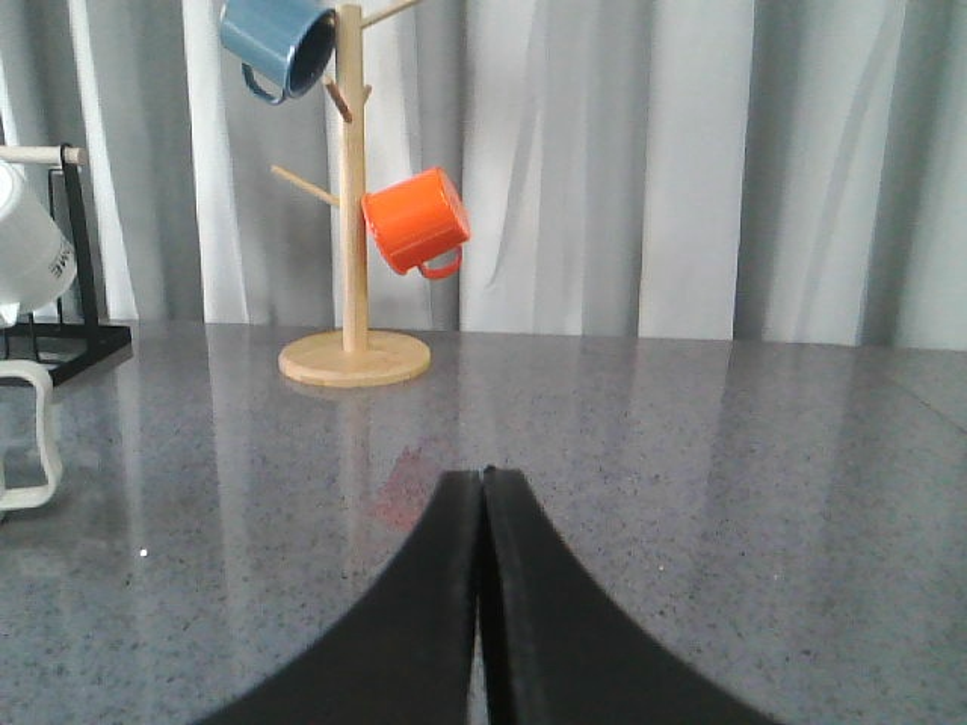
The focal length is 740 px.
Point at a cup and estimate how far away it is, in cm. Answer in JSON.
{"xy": [283, 38], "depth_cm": 56.5}
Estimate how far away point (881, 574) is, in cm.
36.8
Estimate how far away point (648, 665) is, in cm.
6.5
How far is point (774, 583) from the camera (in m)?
0.358
